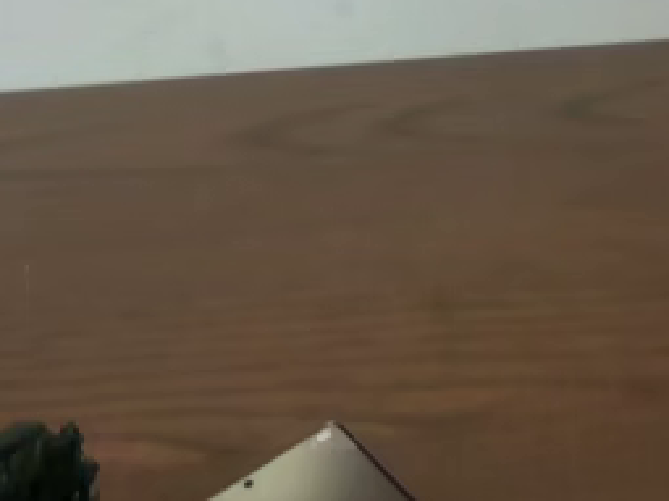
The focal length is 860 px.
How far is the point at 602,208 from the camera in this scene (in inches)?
17.01

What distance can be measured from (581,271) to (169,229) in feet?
0.689

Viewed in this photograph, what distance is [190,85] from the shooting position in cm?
60.5

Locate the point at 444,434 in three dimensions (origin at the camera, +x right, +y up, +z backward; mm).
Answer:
(42, -69, -326)

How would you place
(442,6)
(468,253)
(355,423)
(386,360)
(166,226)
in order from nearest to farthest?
(355,423) → (386,360) → (468,253) → (166,226) → (442,6)

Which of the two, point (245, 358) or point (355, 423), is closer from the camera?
point (355, 423)

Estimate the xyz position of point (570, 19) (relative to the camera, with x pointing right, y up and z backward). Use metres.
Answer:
(0.175, 0.171, -0.604)

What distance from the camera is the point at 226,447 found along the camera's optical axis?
0.336m

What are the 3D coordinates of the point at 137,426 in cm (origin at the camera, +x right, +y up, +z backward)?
(-7.2, -6.6, -34.9)

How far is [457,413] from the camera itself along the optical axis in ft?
1.095

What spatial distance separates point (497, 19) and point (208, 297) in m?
0.321

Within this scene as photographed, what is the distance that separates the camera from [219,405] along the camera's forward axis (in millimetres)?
353

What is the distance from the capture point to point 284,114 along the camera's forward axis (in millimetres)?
554

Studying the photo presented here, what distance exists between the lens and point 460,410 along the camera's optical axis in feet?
1.098

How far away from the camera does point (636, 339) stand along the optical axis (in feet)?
1.156

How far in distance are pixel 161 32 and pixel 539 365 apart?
38.0 centimetres

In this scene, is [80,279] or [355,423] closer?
[355,423]

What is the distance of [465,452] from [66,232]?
249mm

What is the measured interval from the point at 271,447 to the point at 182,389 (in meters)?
0.051

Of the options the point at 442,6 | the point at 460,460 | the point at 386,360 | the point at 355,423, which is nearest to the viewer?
the point at 460,460

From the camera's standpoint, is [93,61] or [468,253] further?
[93,61]

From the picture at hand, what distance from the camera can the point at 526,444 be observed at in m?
0.317

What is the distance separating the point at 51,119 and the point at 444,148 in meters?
0.258
